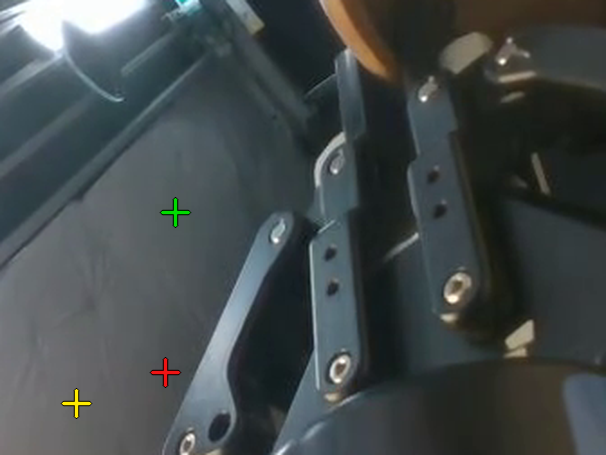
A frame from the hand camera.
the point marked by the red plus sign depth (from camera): 3.00 meters.
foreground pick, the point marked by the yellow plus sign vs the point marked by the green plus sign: The point marked by the yellow plus sign.
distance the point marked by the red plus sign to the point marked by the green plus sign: 0.69 meters.
